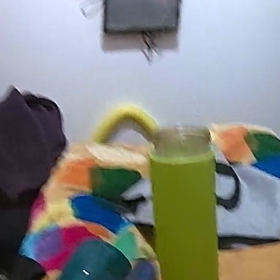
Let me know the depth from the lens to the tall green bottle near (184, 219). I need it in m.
about 0.29 m

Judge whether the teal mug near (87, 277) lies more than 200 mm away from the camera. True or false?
true

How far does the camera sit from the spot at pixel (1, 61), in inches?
about 69 in

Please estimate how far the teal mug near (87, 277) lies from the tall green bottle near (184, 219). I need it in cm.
about 11 cm

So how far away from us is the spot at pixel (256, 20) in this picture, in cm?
about 173 cm

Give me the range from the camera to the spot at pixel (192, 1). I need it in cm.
about 170 cm

